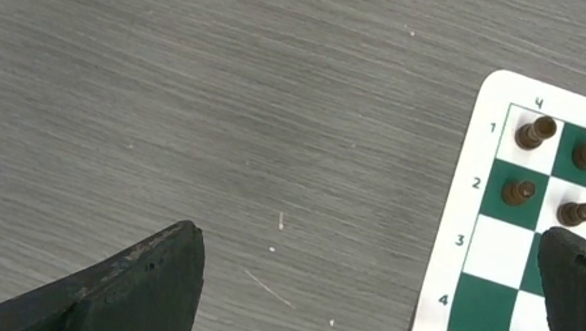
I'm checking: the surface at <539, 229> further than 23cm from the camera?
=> yes
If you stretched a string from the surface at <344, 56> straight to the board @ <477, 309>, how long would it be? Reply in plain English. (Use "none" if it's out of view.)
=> Straight line: 17.6cm.
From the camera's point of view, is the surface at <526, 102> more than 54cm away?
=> no
